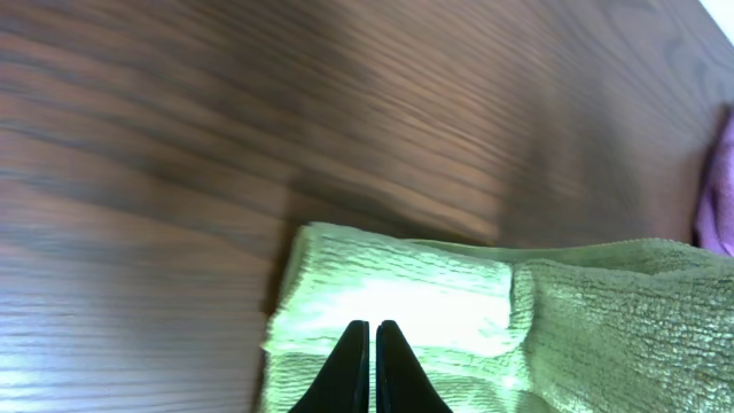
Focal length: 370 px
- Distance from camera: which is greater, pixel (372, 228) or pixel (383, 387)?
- pixel (372, 228)
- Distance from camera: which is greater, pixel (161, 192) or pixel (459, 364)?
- pixel (459, 364)
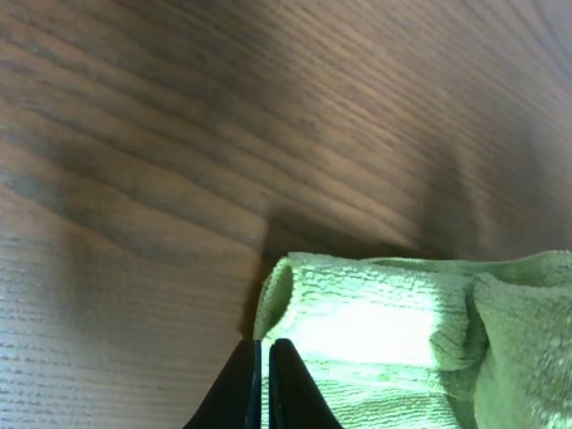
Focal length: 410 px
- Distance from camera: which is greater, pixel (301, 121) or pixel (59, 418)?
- pixel (301, 121)
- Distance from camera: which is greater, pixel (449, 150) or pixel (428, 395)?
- pixel (449, 150)
